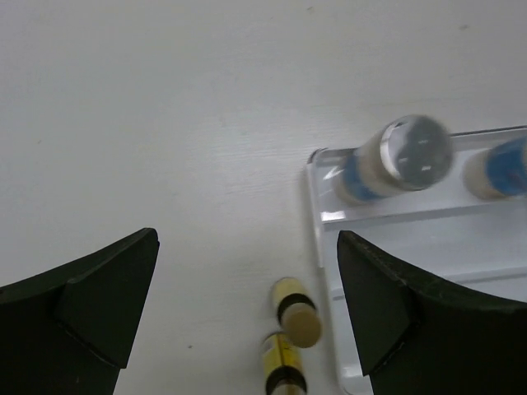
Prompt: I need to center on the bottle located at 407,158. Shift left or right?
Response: right

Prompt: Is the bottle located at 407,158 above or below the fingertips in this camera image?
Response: above

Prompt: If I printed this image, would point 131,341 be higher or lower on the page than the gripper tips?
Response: lower

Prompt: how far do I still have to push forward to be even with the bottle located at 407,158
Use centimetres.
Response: 9.8 cm

